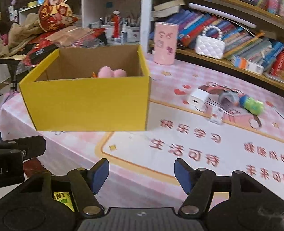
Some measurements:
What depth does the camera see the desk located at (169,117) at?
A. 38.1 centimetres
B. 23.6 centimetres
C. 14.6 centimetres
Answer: A
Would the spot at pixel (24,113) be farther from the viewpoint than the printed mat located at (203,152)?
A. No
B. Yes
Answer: B
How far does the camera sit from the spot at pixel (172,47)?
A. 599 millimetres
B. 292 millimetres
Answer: A
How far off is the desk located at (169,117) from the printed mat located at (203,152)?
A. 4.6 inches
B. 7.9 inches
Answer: A
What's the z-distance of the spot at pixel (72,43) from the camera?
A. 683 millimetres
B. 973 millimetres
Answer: A
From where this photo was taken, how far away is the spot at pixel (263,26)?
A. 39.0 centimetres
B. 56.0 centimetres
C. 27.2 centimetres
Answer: B
